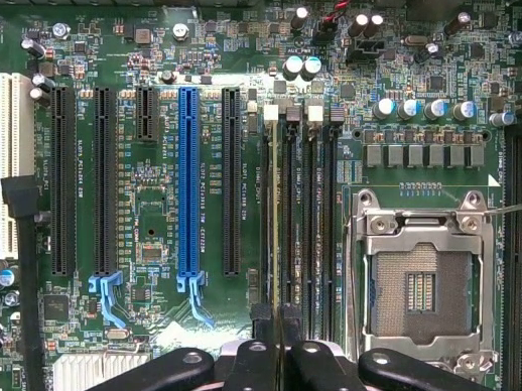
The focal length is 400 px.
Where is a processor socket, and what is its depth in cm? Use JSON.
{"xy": [420, 276], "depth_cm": 19.8}
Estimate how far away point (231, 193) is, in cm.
19.5
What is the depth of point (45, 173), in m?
0.195
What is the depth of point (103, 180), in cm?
19.4
